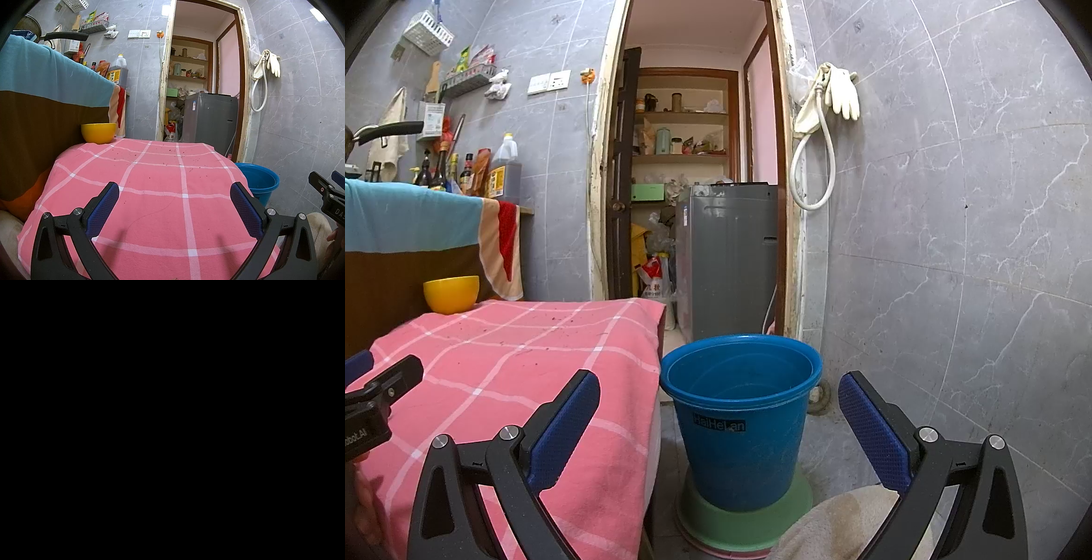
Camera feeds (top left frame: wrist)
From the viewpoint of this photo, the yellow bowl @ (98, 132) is 369 millimeters away.
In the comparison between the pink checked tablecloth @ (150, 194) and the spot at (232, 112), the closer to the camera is the pink checked tablecloth @ (150, 194).
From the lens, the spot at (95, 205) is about 71 millimeters away.
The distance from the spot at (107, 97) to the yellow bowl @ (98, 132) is 219 millimeters.
